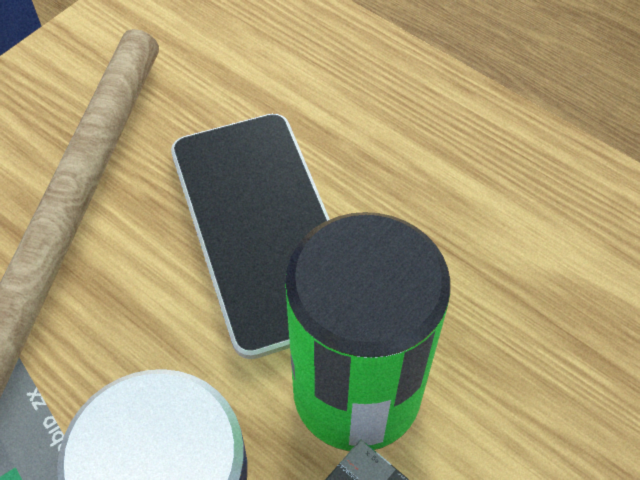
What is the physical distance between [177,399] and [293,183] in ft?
0.513

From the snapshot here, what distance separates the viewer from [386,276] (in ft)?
1.094

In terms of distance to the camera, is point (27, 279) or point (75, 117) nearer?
point (27, 279)

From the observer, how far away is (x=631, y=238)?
48.7 centimetres

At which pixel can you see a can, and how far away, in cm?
[364,326], 32.2 cm

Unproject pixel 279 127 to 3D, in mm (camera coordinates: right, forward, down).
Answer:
(-25, 521, -69)

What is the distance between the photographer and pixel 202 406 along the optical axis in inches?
15.58

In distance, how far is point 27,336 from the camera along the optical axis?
44.3cm

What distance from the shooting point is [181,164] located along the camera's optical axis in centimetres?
50.5

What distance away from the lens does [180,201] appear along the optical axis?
1.644ft

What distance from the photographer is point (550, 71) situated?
71.32 inches

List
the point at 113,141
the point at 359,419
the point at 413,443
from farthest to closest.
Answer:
the point at 113,141 → the point at 413,443 → the point at 359,419

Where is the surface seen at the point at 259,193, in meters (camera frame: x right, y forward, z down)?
(-0.035, 0.494, -0.027)

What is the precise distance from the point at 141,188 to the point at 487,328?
21.9cm

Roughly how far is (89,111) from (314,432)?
0.237 metres

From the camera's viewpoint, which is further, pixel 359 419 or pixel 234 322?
pixel 234 322

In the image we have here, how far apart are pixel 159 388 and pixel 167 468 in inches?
1.54

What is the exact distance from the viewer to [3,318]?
1.415ft
